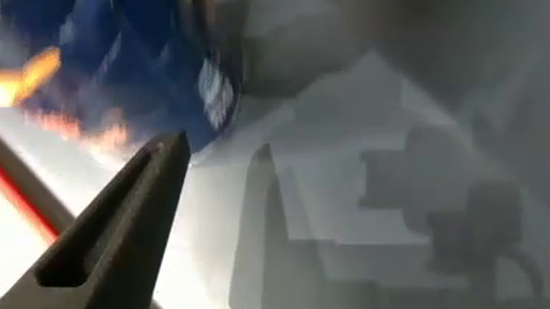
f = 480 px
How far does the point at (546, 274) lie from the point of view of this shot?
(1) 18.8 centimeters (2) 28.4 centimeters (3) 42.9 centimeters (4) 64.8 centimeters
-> 1
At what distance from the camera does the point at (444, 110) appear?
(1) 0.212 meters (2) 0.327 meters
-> 1
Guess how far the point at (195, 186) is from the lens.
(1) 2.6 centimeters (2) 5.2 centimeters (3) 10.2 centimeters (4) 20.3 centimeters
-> 4
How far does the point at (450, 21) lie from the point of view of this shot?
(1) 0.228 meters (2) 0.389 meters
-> 1
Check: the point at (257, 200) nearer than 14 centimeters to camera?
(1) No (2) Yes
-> 1
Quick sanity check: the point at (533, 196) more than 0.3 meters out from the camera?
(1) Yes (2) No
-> 2
